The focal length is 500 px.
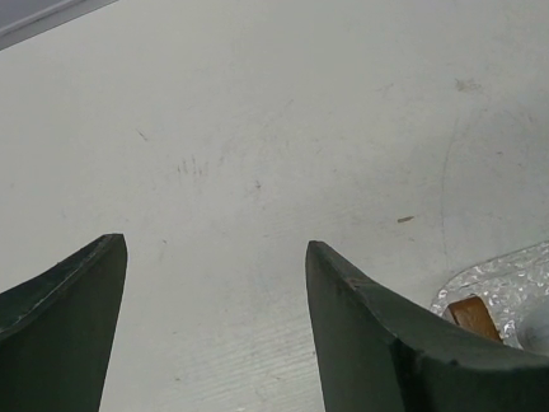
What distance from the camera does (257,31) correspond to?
19.54 inches

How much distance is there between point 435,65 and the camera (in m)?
0.444

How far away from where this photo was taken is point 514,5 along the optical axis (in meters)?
0.449

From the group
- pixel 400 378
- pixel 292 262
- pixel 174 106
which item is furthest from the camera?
pixel 174 106

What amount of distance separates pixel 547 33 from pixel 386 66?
0.131 m

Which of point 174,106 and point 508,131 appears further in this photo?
point 174,106

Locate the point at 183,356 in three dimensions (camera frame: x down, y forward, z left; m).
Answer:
(0.120, 0.398, 0.073)

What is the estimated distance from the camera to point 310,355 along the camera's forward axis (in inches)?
14.96

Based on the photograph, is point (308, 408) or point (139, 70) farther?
point (139, 70)

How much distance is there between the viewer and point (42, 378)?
0.086 metres

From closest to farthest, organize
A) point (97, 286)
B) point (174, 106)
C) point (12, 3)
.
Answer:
point (97, 286), point (174, 106), point (12, 3)

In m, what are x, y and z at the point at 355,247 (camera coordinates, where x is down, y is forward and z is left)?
(0.032, 0.402, -0.063)

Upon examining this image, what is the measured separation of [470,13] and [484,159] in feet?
0.472

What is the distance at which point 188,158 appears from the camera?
46.1 cm

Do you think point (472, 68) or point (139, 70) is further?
point (139, 70)

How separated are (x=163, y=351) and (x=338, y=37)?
1.062ft

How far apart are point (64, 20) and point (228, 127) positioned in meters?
0.276

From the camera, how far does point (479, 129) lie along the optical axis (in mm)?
416

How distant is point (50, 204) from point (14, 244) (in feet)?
0.170

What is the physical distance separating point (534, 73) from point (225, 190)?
27.4 cm

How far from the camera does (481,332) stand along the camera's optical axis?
0.941 ft

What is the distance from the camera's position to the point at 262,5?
506 millimetres

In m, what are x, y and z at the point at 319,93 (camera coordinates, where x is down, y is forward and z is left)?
(-0.102, 0.457, -0.040)
